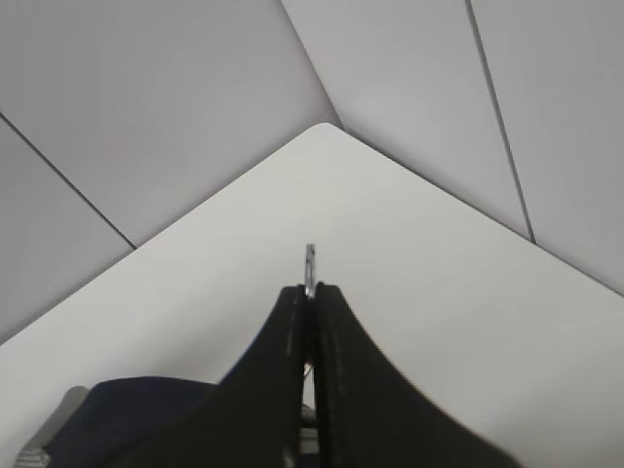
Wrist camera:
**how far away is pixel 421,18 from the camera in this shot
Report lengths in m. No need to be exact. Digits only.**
0.34

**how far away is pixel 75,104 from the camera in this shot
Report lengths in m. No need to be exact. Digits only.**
0.60

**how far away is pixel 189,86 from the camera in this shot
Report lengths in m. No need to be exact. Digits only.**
0.64

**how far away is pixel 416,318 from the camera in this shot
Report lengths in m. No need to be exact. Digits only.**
0.38

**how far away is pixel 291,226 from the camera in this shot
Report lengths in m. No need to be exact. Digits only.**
0.55

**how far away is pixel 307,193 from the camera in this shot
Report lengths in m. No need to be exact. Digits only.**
0.59

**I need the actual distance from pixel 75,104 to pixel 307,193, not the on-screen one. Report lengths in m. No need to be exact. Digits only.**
0.31

